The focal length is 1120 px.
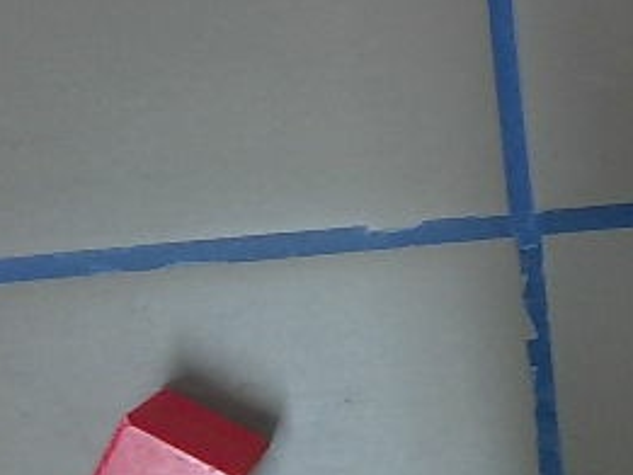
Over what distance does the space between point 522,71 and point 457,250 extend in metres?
0.07

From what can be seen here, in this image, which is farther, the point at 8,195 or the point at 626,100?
the point at 8,195

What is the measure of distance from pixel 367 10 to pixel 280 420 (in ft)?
0.52

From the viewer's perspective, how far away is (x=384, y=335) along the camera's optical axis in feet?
1.41

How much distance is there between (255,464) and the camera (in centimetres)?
42.8

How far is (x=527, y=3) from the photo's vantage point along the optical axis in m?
0.41

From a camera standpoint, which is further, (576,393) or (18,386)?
(18,386)

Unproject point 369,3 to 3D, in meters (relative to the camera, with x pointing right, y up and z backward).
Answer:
(0.020, 0.087, -0.418)

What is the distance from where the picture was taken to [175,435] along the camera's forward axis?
0.42 metres

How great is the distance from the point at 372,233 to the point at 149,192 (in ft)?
0.28

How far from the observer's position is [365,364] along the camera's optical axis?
432 mm

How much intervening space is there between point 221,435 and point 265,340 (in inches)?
1.51

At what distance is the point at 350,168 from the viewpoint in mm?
425

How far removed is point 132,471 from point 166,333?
5.5 cm

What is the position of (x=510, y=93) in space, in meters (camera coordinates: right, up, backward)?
(0.072, 0.054, -0.413)

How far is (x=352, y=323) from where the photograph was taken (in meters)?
0.43

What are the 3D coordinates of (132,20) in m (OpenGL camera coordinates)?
(-0.067, 0.081, -0.432)

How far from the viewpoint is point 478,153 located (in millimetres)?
417

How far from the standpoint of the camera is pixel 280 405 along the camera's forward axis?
438 mm

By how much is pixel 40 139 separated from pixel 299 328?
12.0 centimetres
